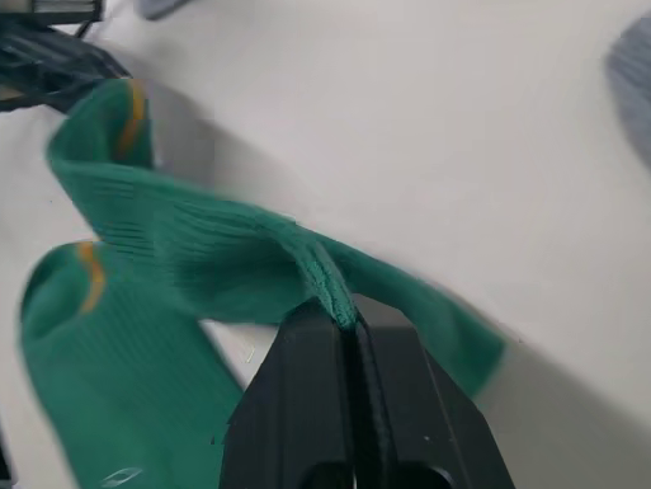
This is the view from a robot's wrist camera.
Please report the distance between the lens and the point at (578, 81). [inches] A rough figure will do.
About 6 inches from the camera.
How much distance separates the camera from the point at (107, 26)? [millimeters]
308 millimeters from the camera.
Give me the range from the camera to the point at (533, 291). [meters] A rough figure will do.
0.14 meters from the camera.
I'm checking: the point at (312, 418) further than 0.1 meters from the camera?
No
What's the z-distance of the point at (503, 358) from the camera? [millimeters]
Roughly 132 millimeters from the viewpoint.
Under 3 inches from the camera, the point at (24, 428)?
No
